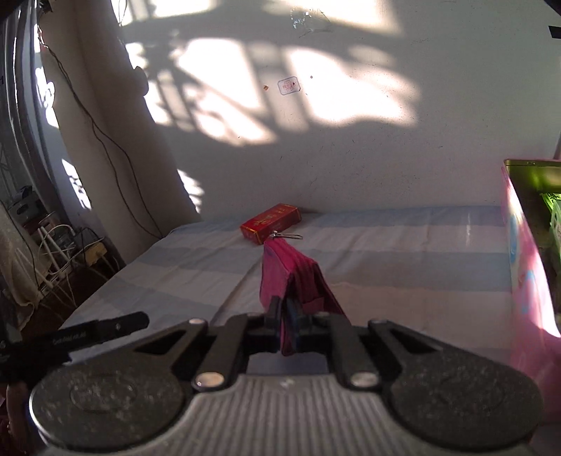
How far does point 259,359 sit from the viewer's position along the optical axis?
0.680 ft

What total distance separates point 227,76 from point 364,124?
0.244m

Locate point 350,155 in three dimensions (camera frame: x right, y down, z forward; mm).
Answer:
(95, -129, 368)

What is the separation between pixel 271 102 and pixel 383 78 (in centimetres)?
17.8

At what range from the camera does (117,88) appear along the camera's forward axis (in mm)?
482

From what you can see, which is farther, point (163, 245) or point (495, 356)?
point (163, 245)

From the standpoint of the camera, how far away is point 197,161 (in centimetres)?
51.2

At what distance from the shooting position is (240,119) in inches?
16.21

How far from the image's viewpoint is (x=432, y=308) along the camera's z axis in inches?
7.46

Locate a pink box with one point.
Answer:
[526,267]

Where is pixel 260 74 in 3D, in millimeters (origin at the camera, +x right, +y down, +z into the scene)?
(-42, -262, 348)

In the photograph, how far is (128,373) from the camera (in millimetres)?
52

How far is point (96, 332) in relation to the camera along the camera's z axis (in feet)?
0.546

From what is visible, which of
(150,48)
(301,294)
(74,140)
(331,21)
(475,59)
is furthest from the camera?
(74,140)

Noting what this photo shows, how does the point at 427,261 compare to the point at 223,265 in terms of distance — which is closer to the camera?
the point at 427,261

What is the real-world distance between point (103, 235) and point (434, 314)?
801mm

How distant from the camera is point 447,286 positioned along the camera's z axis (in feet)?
0.663

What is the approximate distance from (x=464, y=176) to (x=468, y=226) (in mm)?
85
